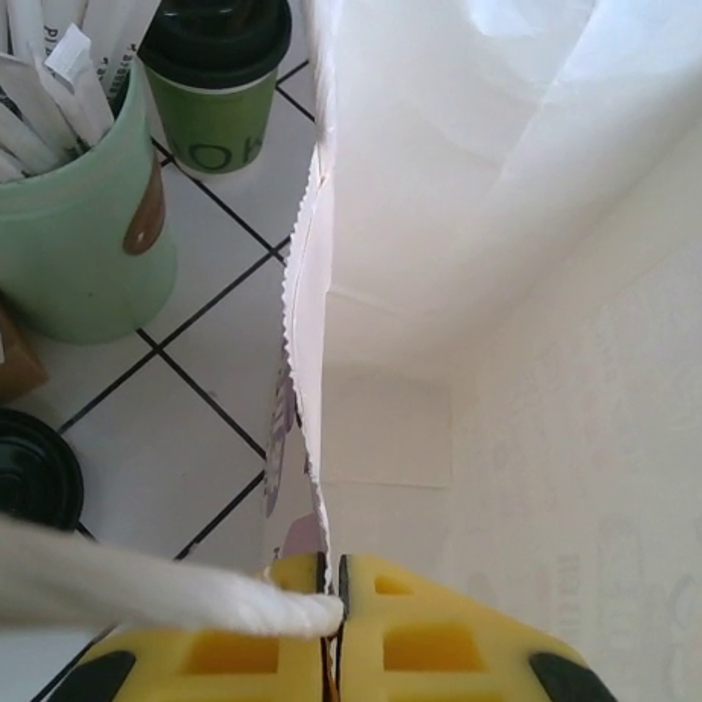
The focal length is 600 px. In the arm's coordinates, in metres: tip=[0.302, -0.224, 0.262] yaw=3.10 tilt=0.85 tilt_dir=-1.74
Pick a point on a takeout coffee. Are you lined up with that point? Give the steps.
Takeout coffee: at (221, 73)
Where the gripper would land, going straight down: (263, 600)
Error right in the image ≈ -0.037 m
Error up in the image ≈ 0.251 m
Image right, in the arm's axes = (cos(yaw), sin(yaw)) = (cos(3.10), sin(3.10)) = (-0.999, 0.042)
Image up, in the arm's axes = (-sin(yaw), cos(yaw)) = (-0.042, -0.999)
Move = error right × image right + error up × image up = -0.037 × (-0.999, 0.042) + 0.251 × (-0.042, -0.999) = (0.026, -0.252) m
Goal = tip + move = (0.302, -0.224) + (0.026, -0.252) = (0.328, -0.476) m
Length of the move = √(0.026² + (-0.252)²) = 0.253 m
Lined up (within 0.02 m)? 0.253 ≥ 0.02, so no
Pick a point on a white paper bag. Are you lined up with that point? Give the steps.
White paper bag: at (555, 290)
Where the gripper would land, going straight down: (263, 600)
Error right in the image ≈ 0.116 m
Error up in the image ≈ 0.126 m
Image right, in the arm's axes = (cos(yaw), sin(yaw)) = (cos(3.10), sin(3.10)) = (-0.999, 0.042)
Image up, in the arm's axes = (-sin(yaw), cos(yaw)) = (-0.042, -0.999)
Move = error right × image right + error up × image up = 0.116 × (-0.999, 0.042) + 0.126 × (-0.042, -0.999) = (-0.121, -0.121) m
Goal = tip + move = (0.302, -0.224) + (-0.121, -0.121) = (0.181, -0.345) m
Length of the move = √((-0.121)² + (-0.121)²) = 0.171 m
Lined up (within 0.02 m)? 0.171 ≥ 0.02, so no
